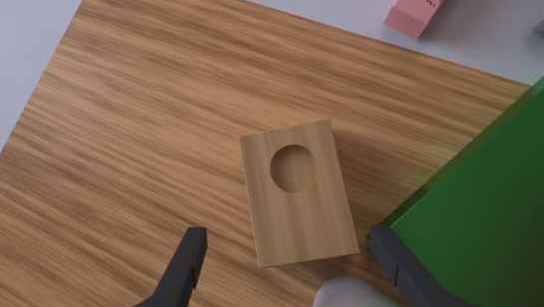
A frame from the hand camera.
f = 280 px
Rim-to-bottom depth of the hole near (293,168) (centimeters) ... 0.4
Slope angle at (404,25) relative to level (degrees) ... 90
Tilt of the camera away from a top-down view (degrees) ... 8
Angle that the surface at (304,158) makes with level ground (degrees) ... 1
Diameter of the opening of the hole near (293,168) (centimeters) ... 2.4
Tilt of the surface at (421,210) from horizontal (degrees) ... 0
